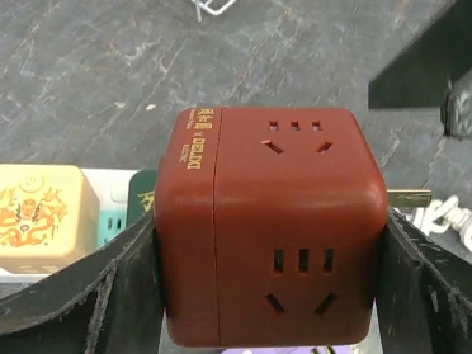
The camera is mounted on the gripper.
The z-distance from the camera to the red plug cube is 4.6 inches.
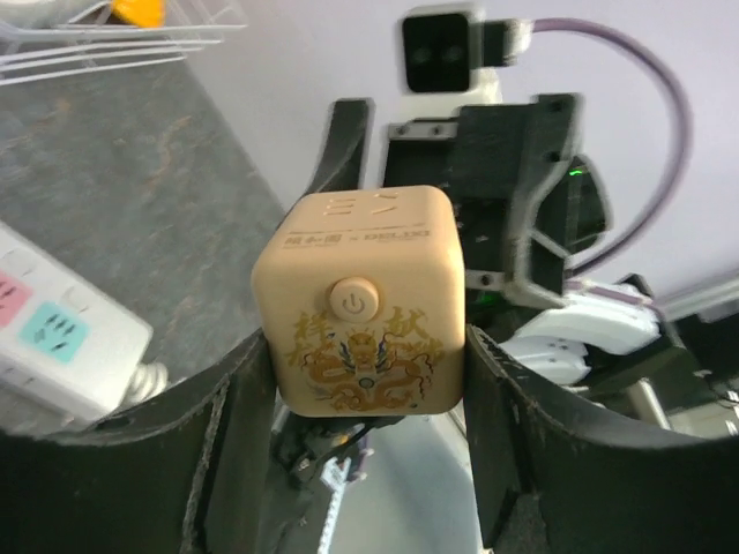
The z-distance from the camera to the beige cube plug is 4.5 inches.
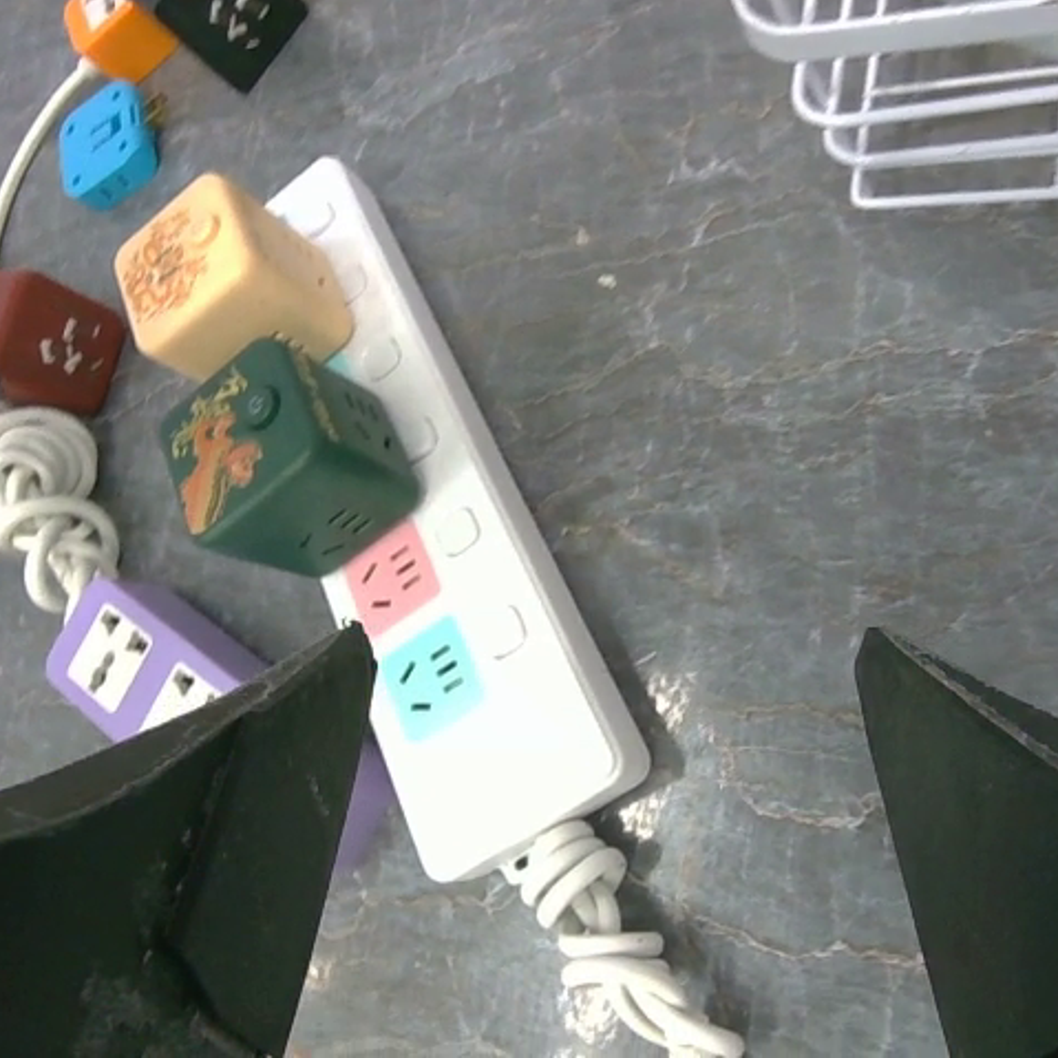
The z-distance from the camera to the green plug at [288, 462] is 10.3 inches.
